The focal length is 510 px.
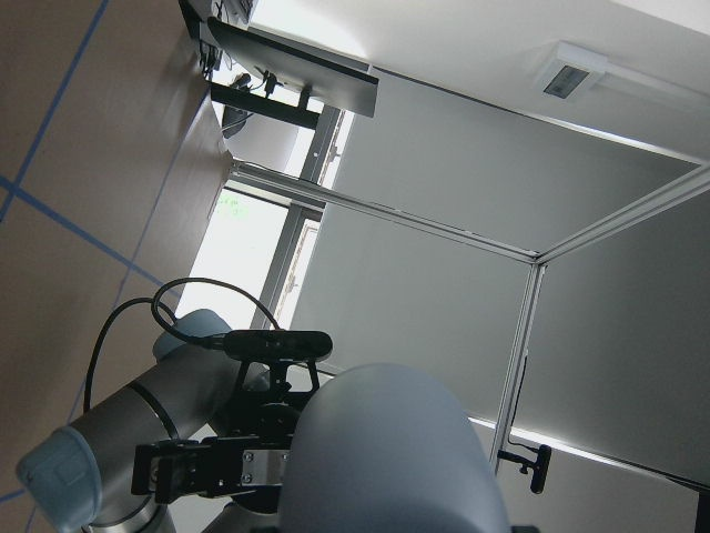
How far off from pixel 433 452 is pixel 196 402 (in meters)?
0.347

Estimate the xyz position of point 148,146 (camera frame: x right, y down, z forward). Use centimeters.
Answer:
(-35.7, -21.1, 88.8)

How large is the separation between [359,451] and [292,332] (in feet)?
0.924

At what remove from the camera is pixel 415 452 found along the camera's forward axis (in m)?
0.121

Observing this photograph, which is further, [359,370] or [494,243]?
[494,243]

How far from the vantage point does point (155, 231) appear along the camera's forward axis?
41.02 inches

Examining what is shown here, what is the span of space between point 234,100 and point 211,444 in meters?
0.999

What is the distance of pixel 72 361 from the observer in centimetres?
85.7

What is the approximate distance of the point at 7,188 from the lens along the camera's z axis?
572 millimetres

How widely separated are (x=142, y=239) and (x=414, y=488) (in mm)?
974

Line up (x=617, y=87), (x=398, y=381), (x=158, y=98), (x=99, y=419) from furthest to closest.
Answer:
1. (x=617, y=87)
2. (x=158, y=98)
3. (x=99, y=419)
4. (x=398, y=381)

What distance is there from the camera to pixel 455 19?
90.26 inches

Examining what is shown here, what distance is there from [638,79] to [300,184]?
5.749 feet

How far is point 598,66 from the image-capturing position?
224.5cm

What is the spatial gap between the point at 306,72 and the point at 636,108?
2.105 metres

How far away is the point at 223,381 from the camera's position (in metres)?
0.451

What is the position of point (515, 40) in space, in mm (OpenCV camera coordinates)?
(719, -1022, 2306)

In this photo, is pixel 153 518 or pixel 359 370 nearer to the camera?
pixel 359 370

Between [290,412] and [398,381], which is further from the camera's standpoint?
[290,412]

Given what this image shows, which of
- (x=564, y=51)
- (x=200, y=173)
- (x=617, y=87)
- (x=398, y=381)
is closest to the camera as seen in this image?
(x=398, y=381)

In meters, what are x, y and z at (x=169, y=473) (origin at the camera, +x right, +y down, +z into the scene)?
(-0.104, 0.115, 0.288)

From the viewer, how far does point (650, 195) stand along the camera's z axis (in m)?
1.031

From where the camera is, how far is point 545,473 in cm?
125.9
